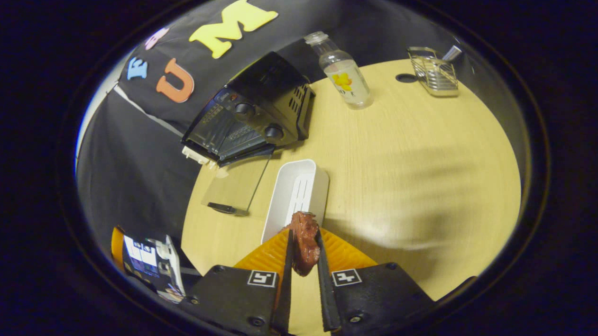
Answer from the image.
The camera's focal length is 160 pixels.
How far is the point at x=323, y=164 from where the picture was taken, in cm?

26.5cm.

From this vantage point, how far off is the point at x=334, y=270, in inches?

2.8in.

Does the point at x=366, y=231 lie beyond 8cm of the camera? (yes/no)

Yes.

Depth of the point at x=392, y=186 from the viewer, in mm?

174mm.

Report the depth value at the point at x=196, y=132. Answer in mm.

336mm.

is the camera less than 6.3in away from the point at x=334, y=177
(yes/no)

No.

